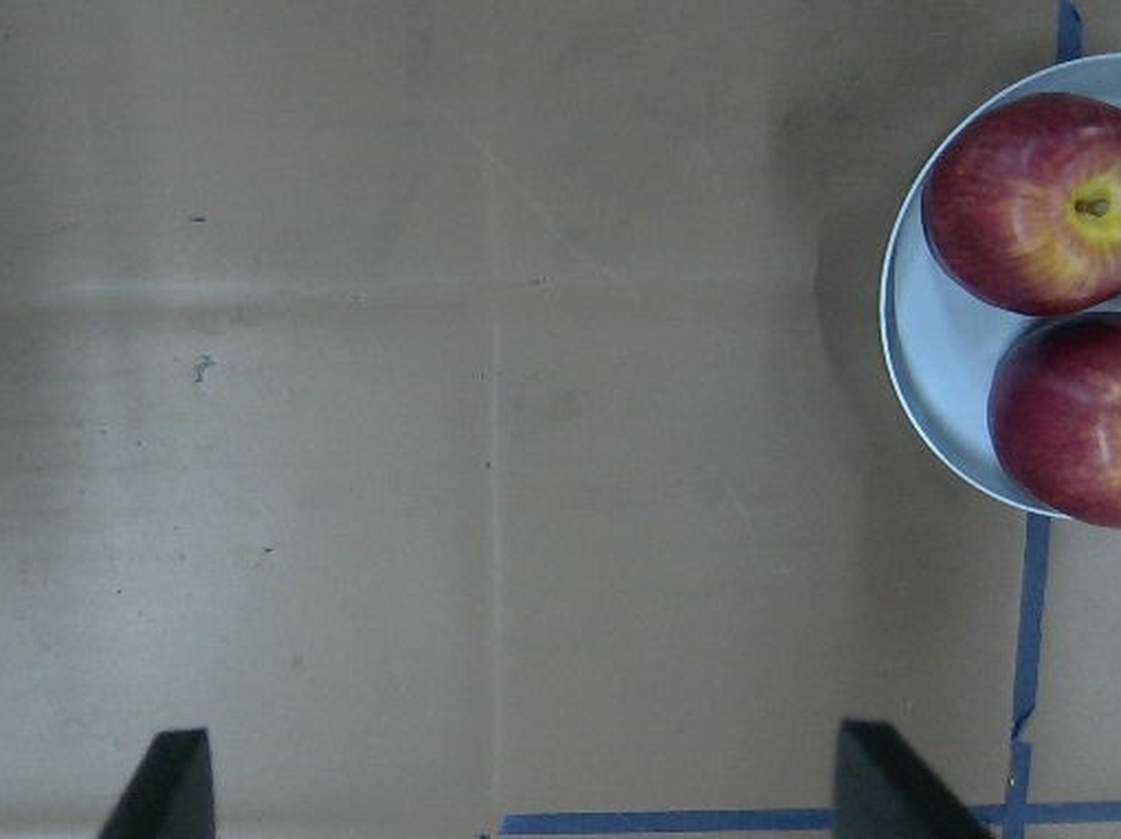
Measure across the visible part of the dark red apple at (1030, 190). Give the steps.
Actual span ≈ 7.6 cm
Opposite edges: (1030, 95), (1030, 312)
Apparent span = 312 - 95 = 217 px
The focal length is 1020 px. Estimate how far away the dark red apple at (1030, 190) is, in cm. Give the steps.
Depth = focal length * actual span / apparent span = 1020 * 7.6 / 217 = 35.7 cm
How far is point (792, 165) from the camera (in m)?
0.407
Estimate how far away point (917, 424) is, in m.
0.401
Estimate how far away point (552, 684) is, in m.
0.443
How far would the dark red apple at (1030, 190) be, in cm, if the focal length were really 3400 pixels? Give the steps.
Depth = focal length * actual span / apparent span = 3400 * 7.6 / 217 = 119.1 cm
